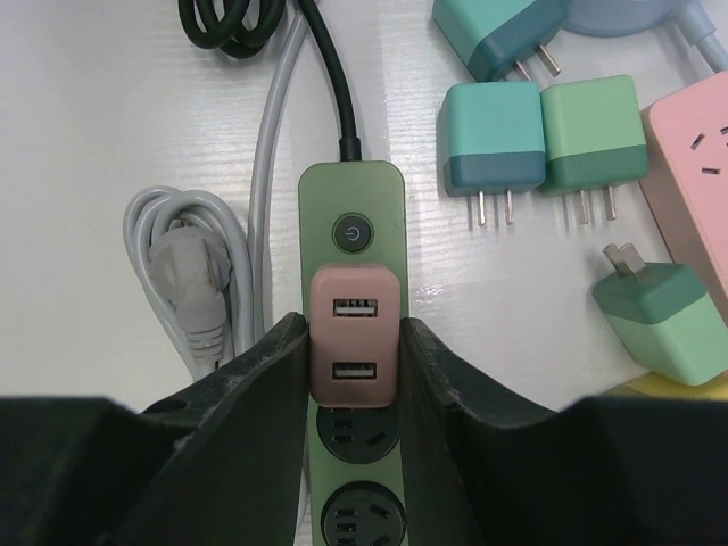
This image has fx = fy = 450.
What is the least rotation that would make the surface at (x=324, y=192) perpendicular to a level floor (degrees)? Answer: 89°
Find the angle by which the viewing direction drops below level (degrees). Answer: 88°
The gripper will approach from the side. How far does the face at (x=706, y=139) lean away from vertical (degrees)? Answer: 89°
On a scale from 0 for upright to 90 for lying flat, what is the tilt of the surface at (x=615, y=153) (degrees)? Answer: 89°
